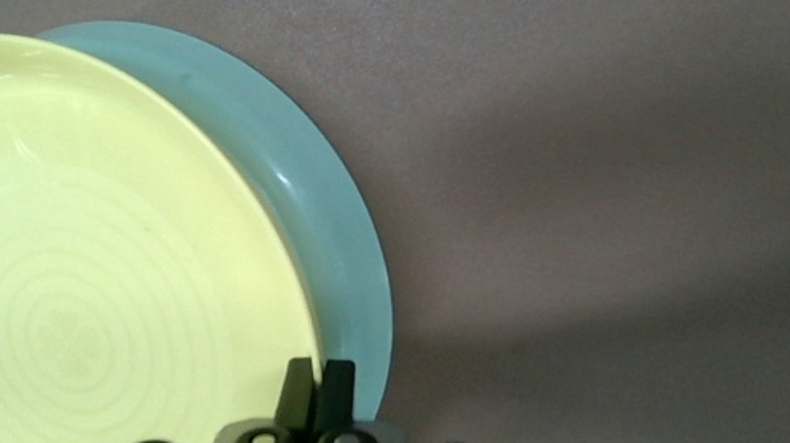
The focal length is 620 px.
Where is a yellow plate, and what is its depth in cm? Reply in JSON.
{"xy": [45, 286], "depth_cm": 19.9}
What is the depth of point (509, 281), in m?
0.177
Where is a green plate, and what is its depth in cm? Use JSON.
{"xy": [315, 205], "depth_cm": 17.7}
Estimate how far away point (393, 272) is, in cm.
18.6
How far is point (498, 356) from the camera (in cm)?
18.2
